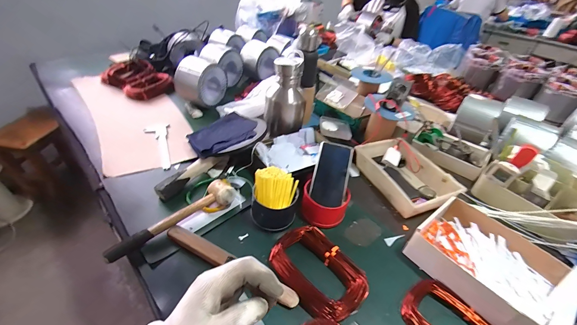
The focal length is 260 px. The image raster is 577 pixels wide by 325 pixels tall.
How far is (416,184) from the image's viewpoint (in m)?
0.711

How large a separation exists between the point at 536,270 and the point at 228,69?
1062mm

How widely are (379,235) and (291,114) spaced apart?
1.337 ft

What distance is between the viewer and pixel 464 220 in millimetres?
580

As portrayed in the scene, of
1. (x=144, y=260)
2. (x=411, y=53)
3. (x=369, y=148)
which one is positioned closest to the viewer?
(x=144, y=260)

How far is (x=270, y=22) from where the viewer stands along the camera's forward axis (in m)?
1.406

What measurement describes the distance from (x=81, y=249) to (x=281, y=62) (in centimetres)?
125.1

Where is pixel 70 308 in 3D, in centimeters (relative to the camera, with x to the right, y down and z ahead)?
(-95.2, 63.5, 113.9)

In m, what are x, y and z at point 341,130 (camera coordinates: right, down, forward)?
(0.172, -0.104, 0.848)

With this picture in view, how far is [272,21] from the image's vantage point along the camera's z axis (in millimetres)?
1413

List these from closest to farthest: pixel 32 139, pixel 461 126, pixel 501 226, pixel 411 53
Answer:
pixel 501 226
pixel 461 126
pixel 32 139
pixel 411 53

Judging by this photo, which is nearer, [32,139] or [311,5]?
[32,139]

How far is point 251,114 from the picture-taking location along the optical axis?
839mm

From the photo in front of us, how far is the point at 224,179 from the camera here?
0.650 m

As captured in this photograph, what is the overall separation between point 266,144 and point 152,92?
575 millimetres

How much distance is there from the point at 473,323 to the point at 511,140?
52.1cm

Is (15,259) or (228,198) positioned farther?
(15,259)

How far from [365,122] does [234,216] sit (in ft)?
1.819

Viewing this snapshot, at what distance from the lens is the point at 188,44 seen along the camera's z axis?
3.702 feet

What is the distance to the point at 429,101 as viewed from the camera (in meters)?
1.159

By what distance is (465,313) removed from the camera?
45.8 centimetres

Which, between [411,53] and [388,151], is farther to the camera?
[411,53]

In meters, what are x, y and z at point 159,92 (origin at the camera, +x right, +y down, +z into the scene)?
(-0.498, -0.270, 1.010)
